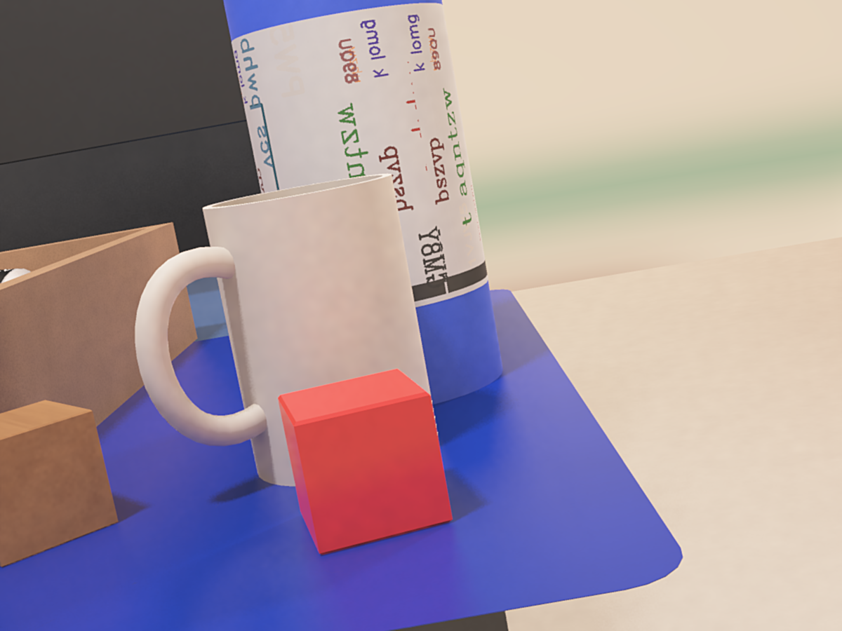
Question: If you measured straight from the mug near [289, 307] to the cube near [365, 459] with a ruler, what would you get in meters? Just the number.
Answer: 0.072

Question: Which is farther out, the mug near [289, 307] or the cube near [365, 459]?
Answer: mug

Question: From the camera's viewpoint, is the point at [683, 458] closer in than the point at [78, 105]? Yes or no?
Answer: no

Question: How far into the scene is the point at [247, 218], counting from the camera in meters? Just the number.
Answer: 0.354

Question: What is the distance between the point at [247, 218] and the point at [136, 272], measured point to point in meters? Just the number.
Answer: 0.272

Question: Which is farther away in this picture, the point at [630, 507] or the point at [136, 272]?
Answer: point at [136, 272]

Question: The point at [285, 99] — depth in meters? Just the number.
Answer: 0.429

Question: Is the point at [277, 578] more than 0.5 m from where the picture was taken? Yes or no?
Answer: no

